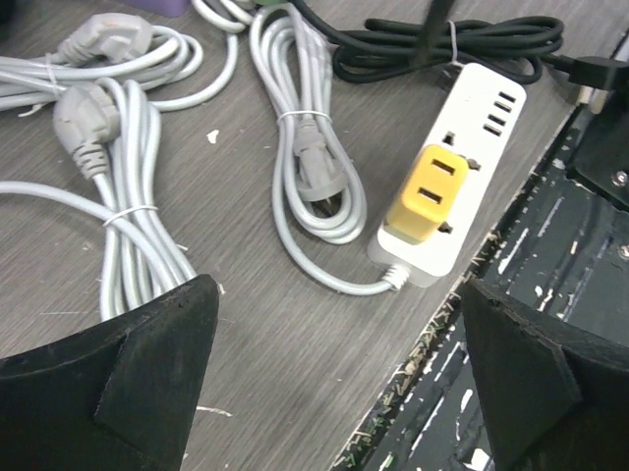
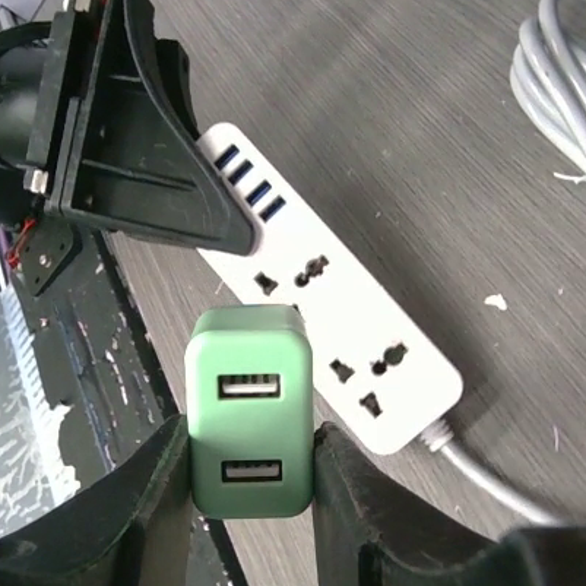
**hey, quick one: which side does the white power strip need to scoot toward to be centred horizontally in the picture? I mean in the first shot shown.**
Left

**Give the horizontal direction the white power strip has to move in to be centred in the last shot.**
Left

